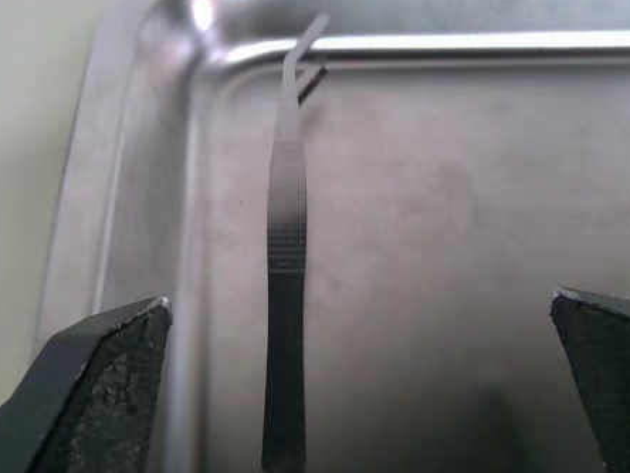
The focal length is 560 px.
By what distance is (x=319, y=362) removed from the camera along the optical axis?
111mm

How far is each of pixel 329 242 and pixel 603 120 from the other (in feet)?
0.28

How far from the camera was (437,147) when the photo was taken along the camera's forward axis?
144 mm

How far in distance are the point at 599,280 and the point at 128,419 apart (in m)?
0.10

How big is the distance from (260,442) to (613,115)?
12.6 centimetres

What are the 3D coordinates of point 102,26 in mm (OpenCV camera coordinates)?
(-51, -50, 134)

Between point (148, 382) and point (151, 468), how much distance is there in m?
0.02

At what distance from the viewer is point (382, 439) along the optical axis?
0.336 ft

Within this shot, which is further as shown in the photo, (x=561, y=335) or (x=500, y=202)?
(x=500, y=202)

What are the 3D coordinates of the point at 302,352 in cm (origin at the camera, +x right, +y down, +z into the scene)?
(-0.2, 2.4, 11.2)

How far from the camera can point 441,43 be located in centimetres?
16.0

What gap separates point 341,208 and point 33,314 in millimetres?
73

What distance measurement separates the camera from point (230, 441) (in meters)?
0.10

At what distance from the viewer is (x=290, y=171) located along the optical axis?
0.453 ft

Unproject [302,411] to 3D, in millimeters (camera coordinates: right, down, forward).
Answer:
(-2, 33, 105)

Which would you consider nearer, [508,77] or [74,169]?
[74,169]

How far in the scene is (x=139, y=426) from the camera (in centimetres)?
8.1

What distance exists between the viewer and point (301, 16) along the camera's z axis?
0.15 m

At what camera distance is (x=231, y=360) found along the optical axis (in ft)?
0.36

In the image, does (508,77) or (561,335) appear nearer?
(561,335)

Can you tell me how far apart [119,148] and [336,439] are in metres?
0.07
